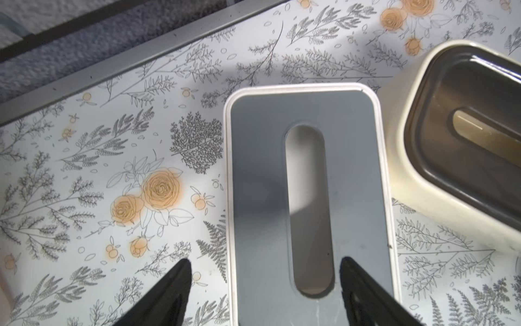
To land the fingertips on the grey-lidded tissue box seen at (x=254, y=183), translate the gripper 7 mm to the left, 11 mm up and 56 mm forward.
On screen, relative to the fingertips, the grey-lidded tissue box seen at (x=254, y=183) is higher.
